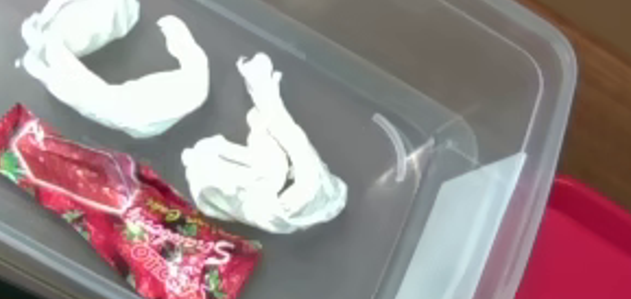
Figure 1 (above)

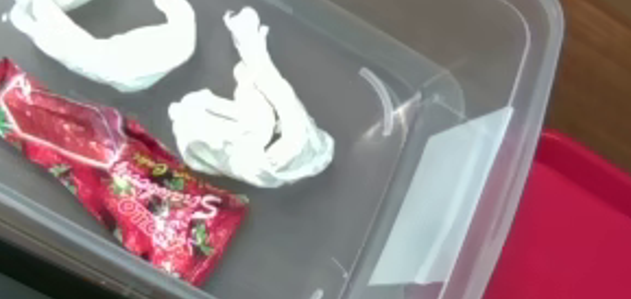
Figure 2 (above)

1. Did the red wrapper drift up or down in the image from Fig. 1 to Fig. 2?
up
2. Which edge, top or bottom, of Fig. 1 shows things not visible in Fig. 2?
top
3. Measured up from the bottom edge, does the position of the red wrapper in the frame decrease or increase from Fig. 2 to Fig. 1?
decrease
